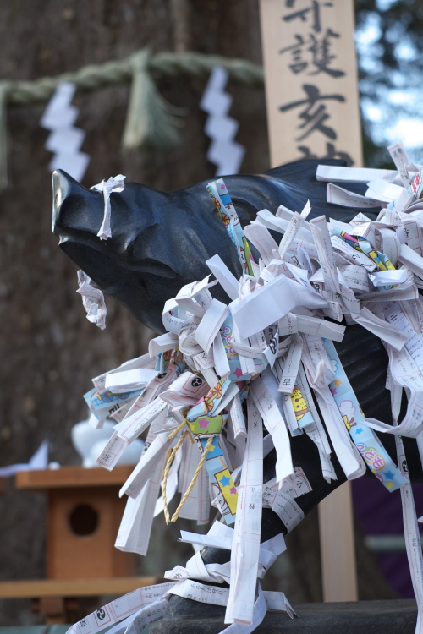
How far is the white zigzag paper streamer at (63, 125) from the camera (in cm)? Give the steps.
Endpoints: (58, 84), (78, 181)
True span ≈ 14.3 cm
Apparent span = √((78 − 58)² + (181 − 84)²) = 99 px
Focal length ≈ 2660 px
Depth = focal length × true span ÷ apparent span = 2660 × 14.3 ÷ 99 = 384.2 cm
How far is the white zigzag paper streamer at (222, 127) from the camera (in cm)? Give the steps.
Endpoints: (212, 69), (236, 173)
True span ≈ 16.0 cm
Apparent span = √((236 − 212)² + (173 − 69)²) = 107 px
Depth = focal length × true span ÷ apparent span = 2660 × 16.0 ÷ 107 = 397.8 cm
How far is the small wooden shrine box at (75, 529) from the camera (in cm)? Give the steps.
Endpoints: (16, 474), (129, 474)
True span ≈ 12.9 cm
Apparent span = 129 − 16 = 113 px
Depth = focal length × true span ÷ apparent span = 2660 × 12.9 ÷ 113 = 303.7 cm
